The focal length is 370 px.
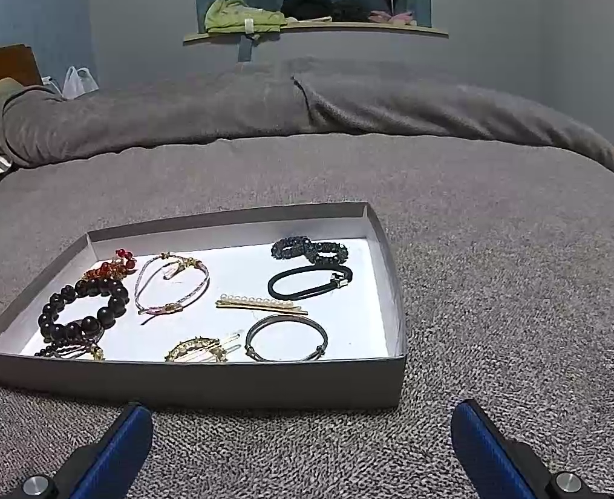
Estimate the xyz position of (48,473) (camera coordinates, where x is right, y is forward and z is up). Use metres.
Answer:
(-0.140, 0.136, -0.114)

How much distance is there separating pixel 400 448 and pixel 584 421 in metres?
0.112

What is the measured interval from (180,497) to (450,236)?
1.010 ft

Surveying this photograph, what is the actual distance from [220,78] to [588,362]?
48.62 inches

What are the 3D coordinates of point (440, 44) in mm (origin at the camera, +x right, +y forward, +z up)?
(826, 1987, 1319)

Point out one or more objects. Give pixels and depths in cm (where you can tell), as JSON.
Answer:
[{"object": "pink cord bracelet", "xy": [173, 283]}, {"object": "dark bead bracelet", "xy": [85, 310]}, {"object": "pearl hair clip", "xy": [261, 302], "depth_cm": 25.9}, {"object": "thin bangle", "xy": [286, 339]}, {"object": "black hair tie", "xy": [310, 281]}, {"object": "gold clip", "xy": [200, 351], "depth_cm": 22.3}]

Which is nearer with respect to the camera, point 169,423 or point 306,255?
point 169,423

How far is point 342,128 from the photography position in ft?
2.426

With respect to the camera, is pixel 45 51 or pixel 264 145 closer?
pixel 264 145

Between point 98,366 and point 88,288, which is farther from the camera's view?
point 88,288

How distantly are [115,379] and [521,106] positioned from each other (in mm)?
881

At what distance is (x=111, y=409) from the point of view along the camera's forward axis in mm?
179

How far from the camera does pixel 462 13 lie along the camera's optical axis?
185.7cm

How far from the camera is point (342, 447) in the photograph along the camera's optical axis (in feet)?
0.510

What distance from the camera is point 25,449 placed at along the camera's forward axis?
5.84 inches

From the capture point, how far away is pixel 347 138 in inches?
27.58

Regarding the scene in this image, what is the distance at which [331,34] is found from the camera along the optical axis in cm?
201.9

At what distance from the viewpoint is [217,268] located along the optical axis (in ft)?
1.031
